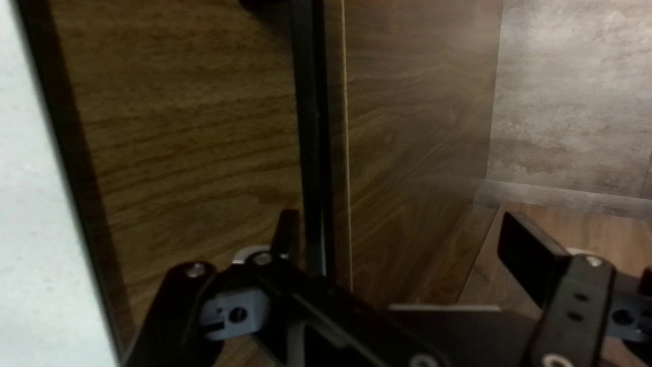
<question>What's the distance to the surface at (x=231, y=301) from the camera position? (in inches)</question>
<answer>approximately 4.4 inches</answer>
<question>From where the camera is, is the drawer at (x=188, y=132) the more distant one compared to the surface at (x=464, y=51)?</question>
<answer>no</answer>
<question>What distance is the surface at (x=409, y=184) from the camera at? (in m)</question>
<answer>approximately 0.352 meters</answer>
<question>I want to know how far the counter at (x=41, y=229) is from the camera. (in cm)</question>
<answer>approximately 9.5 centimeters</answer>
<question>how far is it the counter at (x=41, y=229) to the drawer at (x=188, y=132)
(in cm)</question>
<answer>approximately 5.1 centimeters</answer>
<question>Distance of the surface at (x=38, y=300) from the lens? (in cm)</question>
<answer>approximately 9.7 centimeters</answer>
